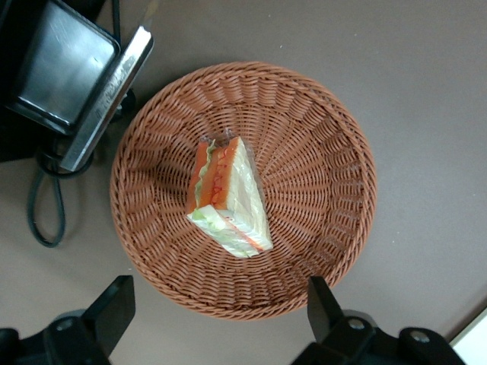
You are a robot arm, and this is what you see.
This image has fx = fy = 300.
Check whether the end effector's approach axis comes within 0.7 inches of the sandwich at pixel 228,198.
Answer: No.
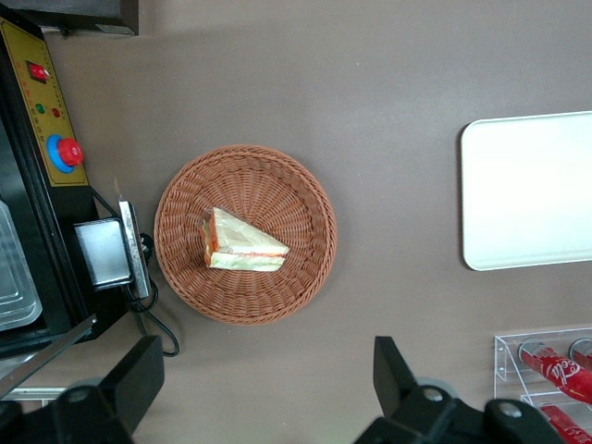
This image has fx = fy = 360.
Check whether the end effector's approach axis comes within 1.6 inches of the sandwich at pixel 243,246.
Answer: No.
